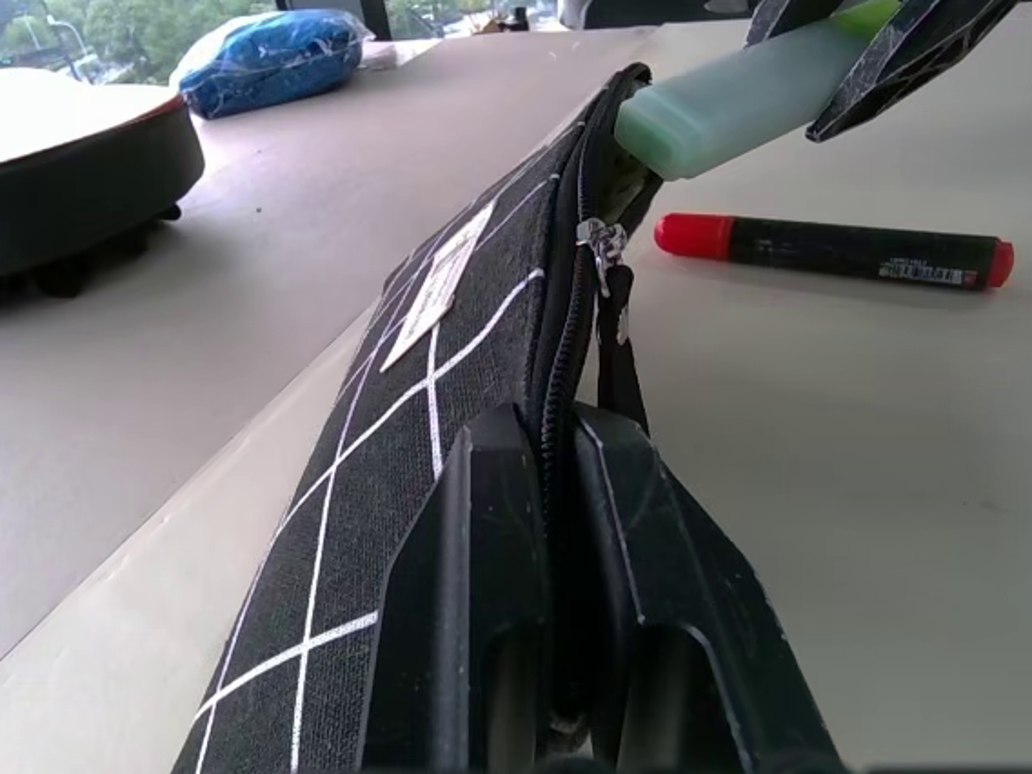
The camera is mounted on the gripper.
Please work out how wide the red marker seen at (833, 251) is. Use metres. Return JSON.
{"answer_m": 0.018}

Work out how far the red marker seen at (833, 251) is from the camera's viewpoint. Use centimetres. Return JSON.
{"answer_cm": 25.8}

